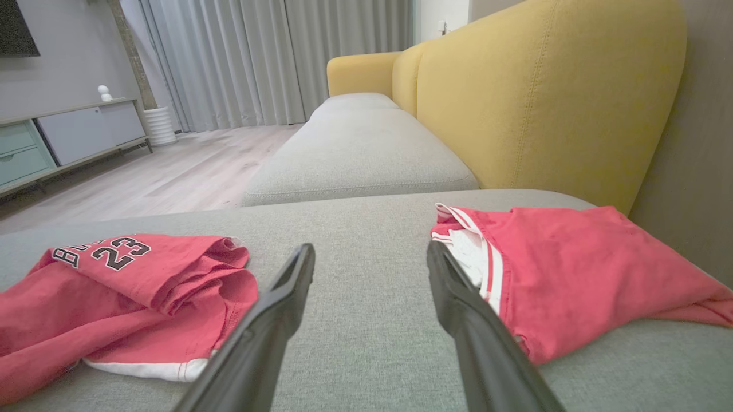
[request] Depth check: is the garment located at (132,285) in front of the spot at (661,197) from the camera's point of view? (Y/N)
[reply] Y
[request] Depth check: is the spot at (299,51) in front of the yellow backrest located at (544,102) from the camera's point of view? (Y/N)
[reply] N
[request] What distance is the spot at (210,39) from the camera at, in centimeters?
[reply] 312 cm.
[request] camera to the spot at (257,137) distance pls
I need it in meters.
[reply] That's 2.94 m.
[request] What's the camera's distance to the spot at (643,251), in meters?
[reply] About 0.24 m.
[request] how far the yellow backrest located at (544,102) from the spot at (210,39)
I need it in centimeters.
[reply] About 387 cm.
